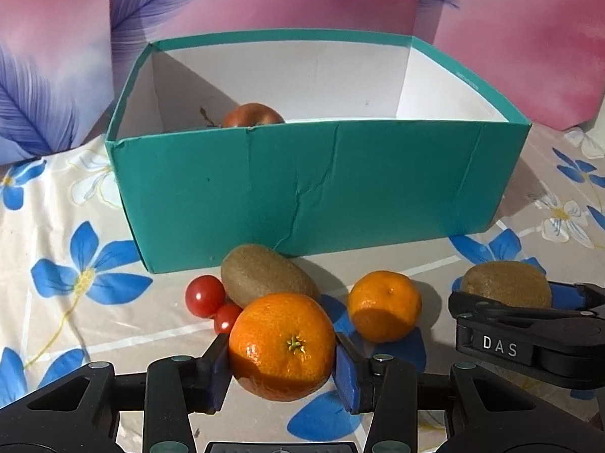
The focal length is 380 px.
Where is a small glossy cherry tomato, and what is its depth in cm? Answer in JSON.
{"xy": [204, 291], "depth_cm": 22.5}
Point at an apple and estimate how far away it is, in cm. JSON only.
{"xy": [252, 114], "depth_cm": 30.6}
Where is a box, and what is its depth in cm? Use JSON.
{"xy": [394, 146], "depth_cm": 21.0}
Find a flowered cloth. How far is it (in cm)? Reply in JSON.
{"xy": [11, 278], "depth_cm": 24.9}
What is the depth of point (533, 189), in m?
0.346
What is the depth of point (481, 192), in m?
0.257
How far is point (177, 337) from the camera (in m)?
0.225
